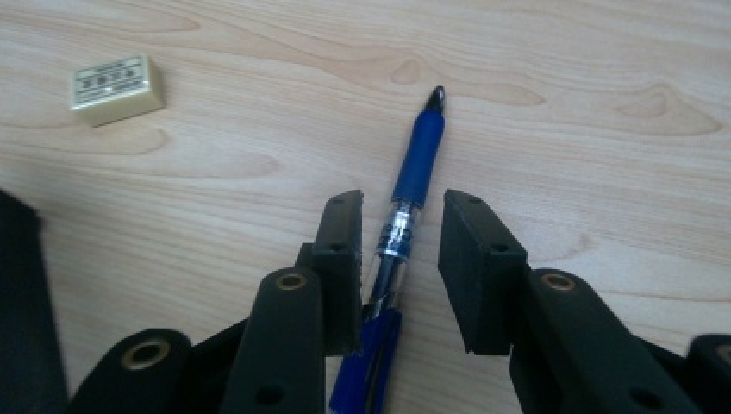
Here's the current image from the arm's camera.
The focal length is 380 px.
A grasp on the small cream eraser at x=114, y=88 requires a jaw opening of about 2.4 cm.
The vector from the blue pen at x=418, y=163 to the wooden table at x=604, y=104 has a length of 8.5 cm.
